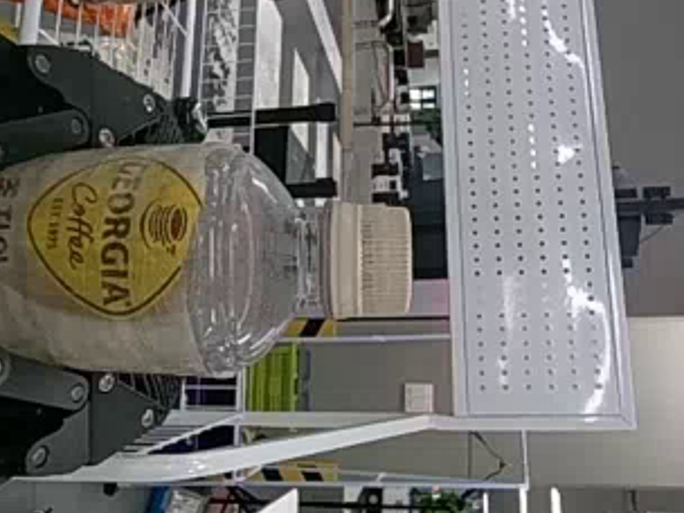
camera to point (505, 367) distance pls
I need it in metres. Answer: The camera is 0.52 m from point (505, 367).
Taking 4 m as the threshold, is point (460, 453) beyond it from the camera? Answer: No.
Taking depth into account, what's the distance between point (460, 453) and point (385, 196) in metres? Answer: Estimated: 7.46 m.
point (471, 255) vs point (439, 403), which is further away Answer: Point (439, 403) lies farther out.
What distance is there between point (505, 367) and point (550, 95) in metres? Answer: Somewhere around 0.33 m.
Please tell me the depth of point (550, 95) as seen from the camera. I need it in metres. Answer: 0.58 m or so.
If I'm looking through this camera, how far away is point (352, 361) in metres? Answer: Roughly 2.20 m from the viewpoint.
